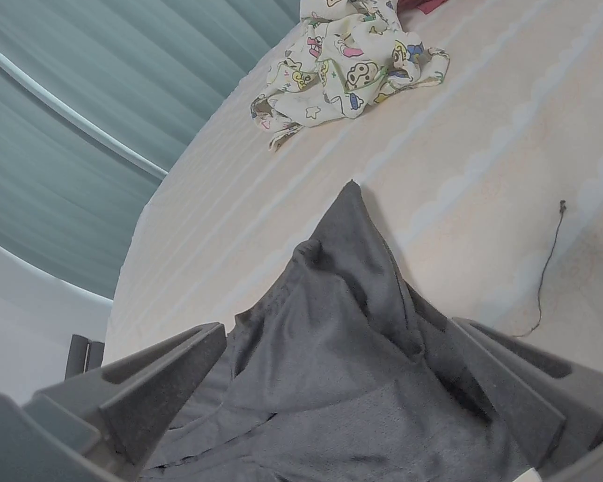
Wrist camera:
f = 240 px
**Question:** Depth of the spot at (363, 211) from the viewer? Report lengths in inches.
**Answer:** 7.0 in

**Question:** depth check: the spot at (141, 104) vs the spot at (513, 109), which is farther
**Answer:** the spot at (141, 104)

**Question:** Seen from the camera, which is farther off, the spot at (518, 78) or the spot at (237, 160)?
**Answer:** the spot at (237, 160)

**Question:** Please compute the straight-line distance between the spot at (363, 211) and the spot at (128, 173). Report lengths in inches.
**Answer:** 71.4 in

